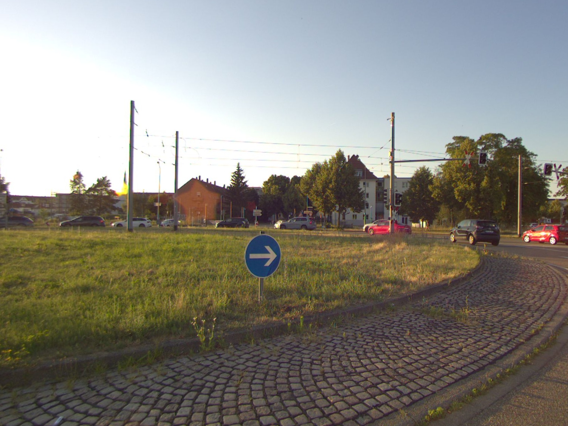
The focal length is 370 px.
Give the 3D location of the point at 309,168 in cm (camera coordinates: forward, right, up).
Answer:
(7009, 507, 822)

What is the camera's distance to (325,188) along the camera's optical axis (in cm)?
5898

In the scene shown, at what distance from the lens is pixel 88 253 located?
9.53m

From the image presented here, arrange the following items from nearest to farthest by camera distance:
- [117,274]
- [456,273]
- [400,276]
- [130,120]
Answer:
1. [117,274]
2. [400,276]
3. [456,273]
4. [130,120]

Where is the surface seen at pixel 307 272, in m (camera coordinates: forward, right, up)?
(7.50, 0.49, -1.18)

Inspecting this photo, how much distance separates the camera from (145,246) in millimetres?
10936

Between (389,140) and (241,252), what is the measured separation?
75.1 feet

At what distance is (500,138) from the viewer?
51.6 meters

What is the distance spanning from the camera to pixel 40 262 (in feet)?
27.0

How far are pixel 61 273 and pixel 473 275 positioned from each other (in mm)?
8566

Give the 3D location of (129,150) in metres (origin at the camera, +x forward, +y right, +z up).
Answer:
(25.00, -10.22, 3.98)

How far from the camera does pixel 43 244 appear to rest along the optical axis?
11.4 metres

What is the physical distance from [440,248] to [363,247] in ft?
9.77

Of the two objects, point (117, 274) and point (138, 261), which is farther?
point (138, 261)

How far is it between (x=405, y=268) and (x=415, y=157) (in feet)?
64.5

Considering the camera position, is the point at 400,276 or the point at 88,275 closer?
the point at 88,275

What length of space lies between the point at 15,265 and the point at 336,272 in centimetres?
662

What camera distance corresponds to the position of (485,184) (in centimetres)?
4186

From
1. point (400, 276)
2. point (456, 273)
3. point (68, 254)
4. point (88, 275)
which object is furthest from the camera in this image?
point (68, 254)

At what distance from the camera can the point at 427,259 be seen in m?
10.5

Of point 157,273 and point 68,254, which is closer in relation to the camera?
point 157,273

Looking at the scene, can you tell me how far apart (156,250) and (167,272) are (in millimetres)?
3322

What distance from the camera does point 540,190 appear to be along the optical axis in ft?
183
